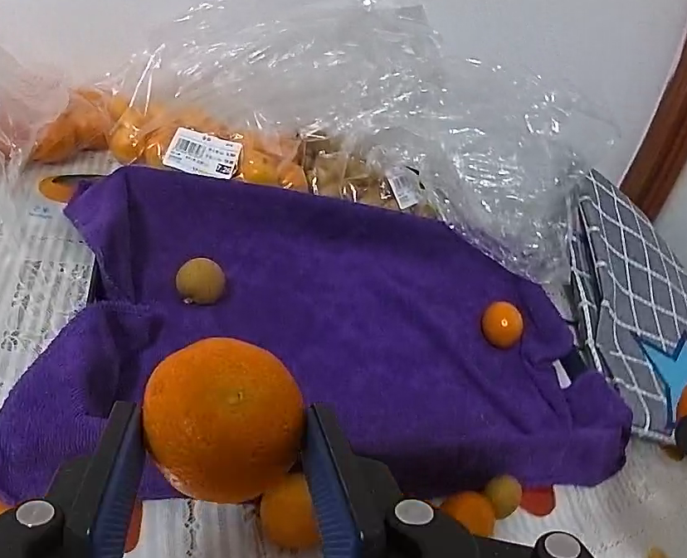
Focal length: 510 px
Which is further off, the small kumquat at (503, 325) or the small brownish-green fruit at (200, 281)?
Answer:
The small kumquat.
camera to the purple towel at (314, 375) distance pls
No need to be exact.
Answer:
11 inches.
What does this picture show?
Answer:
A gripper holds an orange fruit in front of a purple towel with small fruits on it, with clear plastic bags of fruit behind.
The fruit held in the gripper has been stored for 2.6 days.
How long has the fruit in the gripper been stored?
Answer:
2.6 days.
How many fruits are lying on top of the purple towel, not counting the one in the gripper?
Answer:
Two.
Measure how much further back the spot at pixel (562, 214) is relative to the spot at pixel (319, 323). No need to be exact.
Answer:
5 inches.
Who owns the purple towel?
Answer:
Can't tell from the photo.
